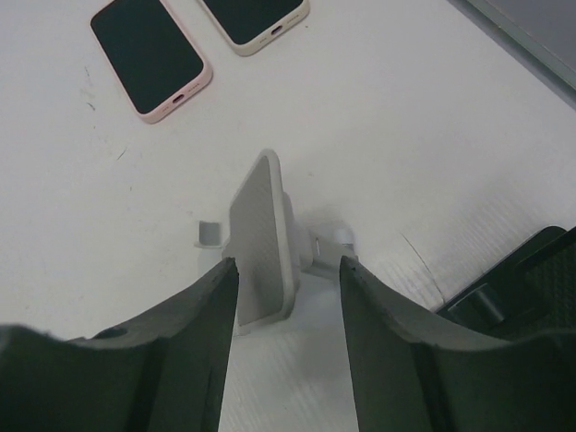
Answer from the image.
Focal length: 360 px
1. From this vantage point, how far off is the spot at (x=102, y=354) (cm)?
~4.3 centimetres
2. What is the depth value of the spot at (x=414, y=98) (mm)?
~260 millimetres
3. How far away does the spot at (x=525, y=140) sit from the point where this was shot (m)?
~0.231 metres
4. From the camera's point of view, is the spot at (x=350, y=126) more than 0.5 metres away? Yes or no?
No
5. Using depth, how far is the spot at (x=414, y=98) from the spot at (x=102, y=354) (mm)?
~265 millimetres
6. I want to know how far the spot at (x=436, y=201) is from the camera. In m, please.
~0.234 metres
